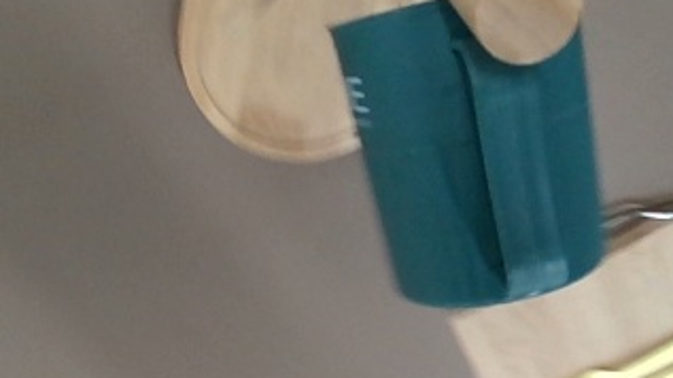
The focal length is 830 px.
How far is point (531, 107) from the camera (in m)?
0.20
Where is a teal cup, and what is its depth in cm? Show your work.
Location: (478, 143)
Endpoints: (447, 3), (524, 299)
Size in pixels = √((524 − 447)² + (299 − 3)²) = 306 px
Real size ≈ 8.0 cm
Depth = focal length × real size / size in pixels = 830 × 8.0 / 306 = 21.7 cm
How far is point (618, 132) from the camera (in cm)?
53.9
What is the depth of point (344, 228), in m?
0.56
